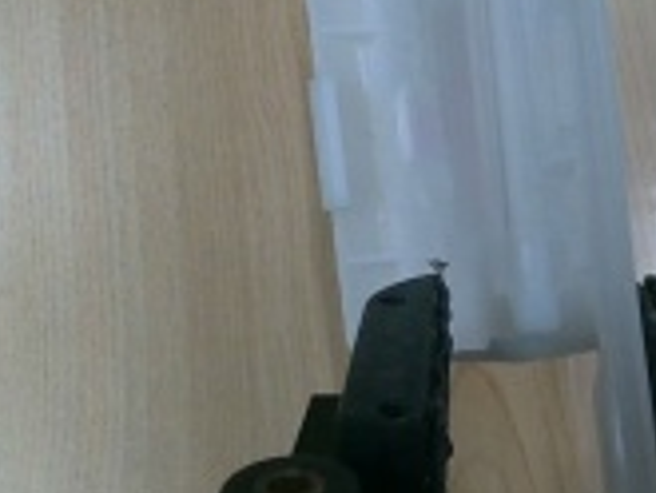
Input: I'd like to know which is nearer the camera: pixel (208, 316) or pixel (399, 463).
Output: pixel (399, 463)
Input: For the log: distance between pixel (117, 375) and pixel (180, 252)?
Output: around 2.9 centimetres
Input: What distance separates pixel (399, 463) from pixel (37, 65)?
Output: around 15.0 centimetres
